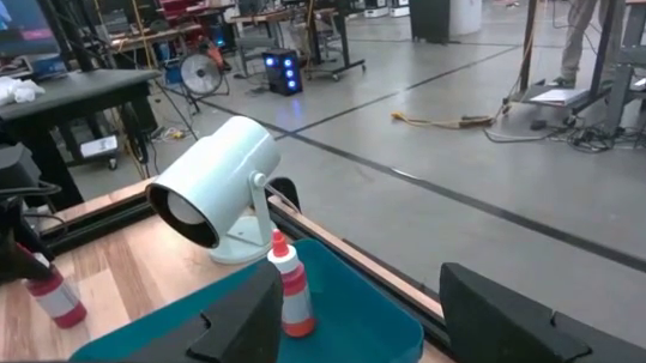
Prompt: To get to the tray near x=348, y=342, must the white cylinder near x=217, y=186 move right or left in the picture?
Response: right

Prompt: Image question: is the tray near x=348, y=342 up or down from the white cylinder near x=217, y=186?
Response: down

